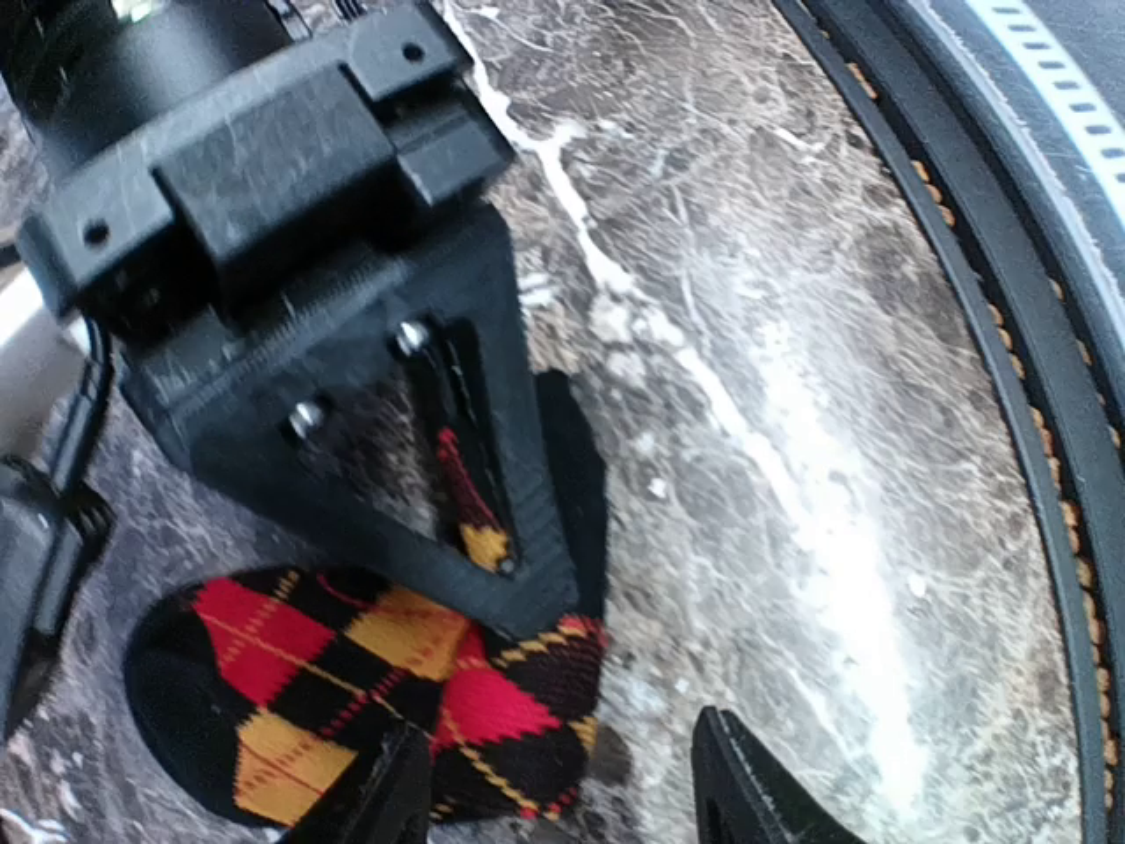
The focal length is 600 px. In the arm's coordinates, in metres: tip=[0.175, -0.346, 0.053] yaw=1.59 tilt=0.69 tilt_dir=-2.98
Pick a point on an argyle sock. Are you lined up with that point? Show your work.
Argyle sock: pixel (264, 676)
Spot straight below the gripper: (572, 720)
Gap right in the picture ≈ -0.083 m
Gap up in the picture ≈ 0.001 m
Picture right, in the arm's axes = (cos(yaw), sin(yaw)) = (cos(1.59), sin(1.59)) = (-0.019, 1.000)
Picture up, in the arm's axes = (-sin(yaw), cos(yaw)) = (-1.000, -0.019)
Move = gap right × picture right + gap up × picture up = -0.083 × (-0.019, 1.000) + 0.001 × (-1.000, -0.019) = (0.001, -0.083) m
New position = tip + move = (0.175, -0.346) + (0.001, -0.083) = (0.176, -0.429) m
Length of the move = √(0.001² + (-0.083)²) = 0.083 m
Lined up (within 0.02 m)? 0.083 ≥ 0.02, so no
